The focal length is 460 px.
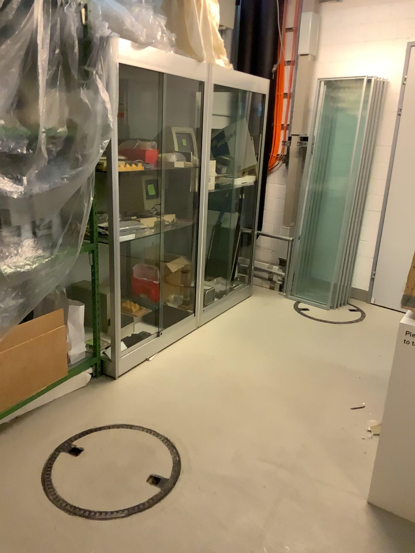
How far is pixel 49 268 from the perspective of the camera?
2352 mm

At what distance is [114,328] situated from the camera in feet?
9.50

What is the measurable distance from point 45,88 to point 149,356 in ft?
6.11

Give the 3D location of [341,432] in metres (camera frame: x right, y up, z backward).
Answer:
(0.74, -0.88, -2.51)

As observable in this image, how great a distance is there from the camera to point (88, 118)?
97.5 inches

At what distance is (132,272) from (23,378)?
133cm

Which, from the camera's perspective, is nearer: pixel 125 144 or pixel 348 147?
pixel 125 144

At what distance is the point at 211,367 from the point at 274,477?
1.09 meters

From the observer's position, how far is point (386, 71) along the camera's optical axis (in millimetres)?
4020

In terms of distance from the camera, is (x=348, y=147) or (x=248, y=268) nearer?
(x=348, y=147)

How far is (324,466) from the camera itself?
2.25m

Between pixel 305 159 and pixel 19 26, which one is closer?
pixel 19 26

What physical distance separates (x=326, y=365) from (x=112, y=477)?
173 centimetres

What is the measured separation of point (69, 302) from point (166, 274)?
113 centimetres

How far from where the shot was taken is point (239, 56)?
4551mm

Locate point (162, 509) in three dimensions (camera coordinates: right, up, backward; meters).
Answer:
(-0.19, -1.03, -1.97)

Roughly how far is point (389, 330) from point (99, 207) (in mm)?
2652

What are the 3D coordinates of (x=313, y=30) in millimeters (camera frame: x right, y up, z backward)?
(1037, 2334, -4465)

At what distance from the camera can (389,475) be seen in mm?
1968

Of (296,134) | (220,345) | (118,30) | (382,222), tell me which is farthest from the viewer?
(296,134)

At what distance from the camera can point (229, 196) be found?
14.5 feet

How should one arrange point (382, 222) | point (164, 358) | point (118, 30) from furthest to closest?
point (382, 222)
point (164, 358)
point (118, 30)

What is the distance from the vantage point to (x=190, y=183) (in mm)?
3662
